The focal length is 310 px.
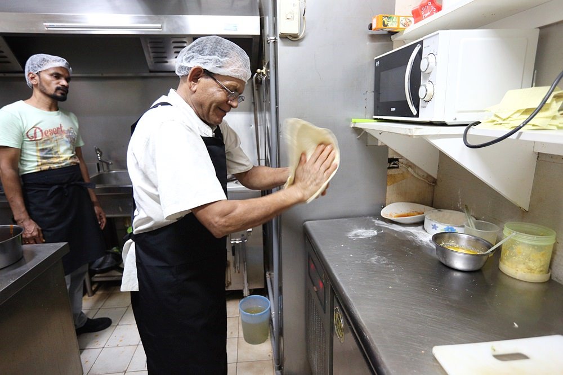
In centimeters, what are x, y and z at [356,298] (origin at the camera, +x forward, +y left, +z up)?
(80, -19, -29)

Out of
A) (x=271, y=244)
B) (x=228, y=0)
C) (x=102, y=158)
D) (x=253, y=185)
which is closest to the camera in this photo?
(x=253, y=185)

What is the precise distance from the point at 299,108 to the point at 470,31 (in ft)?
2.06

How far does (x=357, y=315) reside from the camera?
2.43 feet

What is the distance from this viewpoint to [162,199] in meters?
0.86

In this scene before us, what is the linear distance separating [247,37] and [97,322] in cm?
206

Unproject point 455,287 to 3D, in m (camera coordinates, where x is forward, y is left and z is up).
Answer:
(0.85, -0.48, -0.27)

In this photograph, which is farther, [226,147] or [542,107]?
[226,147]

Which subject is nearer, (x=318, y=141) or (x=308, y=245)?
(x=318, y=141)

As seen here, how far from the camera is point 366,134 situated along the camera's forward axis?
133 centimetres

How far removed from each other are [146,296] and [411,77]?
118cm

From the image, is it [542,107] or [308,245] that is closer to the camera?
[542,107]

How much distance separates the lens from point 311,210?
1.37 metres

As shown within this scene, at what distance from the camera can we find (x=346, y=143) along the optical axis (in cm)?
133

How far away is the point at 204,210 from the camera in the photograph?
86cm

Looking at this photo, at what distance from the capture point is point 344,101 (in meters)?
1.29

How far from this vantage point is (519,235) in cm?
85

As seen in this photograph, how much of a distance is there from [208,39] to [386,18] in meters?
0.65

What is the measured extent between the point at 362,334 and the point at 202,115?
0.82 metres

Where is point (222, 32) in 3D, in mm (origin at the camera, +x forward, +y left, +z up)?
(1822, 352, 920)

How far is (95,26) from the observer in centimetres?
175

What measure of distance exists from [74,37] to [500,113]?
2.58 m

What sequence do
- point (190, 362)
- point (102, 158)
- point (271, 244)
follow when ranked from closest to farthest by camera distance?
point (190, 362)
point (271, 244)
point (102, 158)
